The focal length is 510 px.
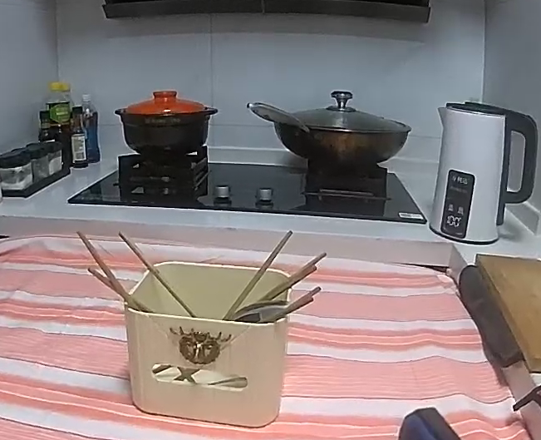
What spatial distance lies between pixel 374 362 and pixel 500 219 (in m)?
0.45

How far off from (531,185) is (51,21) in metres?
1.33

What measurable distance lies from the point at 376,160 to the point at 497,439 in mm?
735

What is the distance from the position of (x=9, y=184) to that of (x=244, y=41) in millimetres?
747

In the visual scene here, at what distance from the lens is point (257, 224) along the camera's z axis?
37.01 inches

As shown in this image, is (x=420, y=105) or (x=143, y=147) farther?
(x=420, y=105)

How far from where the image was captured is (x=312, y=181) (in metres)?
1.16

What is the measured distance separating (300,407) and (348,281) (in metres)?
0.34

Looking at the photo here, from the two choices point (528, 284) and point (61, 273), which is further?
point (61, 273)

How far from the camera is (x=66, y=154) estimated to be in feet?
4.43

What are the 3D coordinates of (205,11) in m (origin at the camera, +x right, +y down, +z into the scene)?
(-0.167, -0.596, 1.365)

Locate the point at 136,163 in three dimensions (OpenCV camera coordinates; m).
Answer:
(-0.318, -0.138, 1.194)

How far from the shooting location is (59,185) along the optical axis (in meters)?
1.19

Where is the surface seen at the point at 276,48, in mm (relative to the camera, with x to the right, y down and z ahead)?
(27, -480, 1386)

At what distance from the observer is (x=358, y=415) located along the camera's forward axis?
0.52 metres

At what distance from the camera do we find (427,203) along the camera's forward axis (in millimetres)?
1127

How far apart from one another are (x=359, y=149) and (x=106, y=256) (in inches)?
22.10

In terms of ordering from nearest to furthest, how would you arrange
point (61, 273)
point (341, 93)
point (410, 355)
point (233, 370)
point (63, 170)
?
point (233, 370), point (410, 355), point (61, 273), point (341, 93), point (63, 170)

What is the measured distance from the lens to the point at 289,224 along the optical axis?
3.138ft

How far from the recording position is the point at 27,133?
1.27m

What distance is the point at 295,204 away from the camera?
1.07 m

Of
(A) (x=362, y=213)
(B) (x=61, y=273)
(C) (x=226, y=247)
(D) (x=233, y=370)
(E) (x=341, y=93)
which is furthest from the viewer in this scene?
(E) (x=341, y=93)
